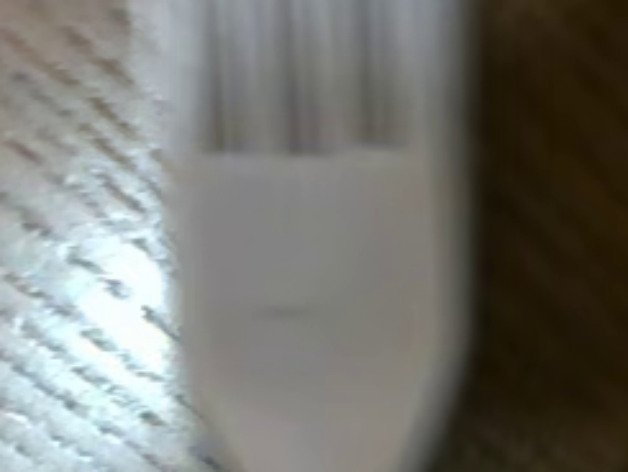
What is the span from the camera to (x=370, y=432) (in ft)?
0.265

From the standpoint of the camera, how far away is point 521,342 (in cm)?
8.0

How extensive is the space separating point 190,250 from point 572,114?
0.037 meters

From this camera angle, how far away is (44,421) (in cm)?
8.9

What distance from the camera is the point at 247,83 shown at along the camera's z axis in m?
0.072

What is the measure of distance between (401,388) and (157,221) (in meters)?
0.028

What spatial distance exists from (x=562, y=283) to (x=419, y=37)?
2.7cm

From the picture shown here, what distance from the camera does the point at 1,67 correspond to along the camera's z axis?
0.078 meters

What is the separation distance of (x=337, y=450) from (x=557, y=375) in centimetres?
2.3

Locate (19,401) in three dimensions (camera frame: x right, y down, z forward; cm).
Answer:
(-3.0, 1.7, 8.8)

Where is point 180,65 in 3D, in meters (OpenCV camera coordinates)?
(-0.011, -0.014, 0.074)

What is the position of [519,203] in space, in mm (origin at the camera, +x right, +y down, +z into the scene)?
(19, -3, 76)

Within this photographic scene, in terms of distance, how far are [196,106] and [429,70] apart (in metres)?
0.020

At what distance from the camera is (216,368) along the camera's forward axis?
8.2 centimetres

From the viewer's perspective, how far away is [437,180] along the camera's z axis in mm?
73

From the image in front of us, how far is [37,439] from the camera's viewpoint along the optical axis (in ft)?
0.295

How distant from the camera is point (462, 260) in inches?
3.05

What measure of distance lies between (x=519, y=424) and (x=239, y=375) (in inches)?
1.14
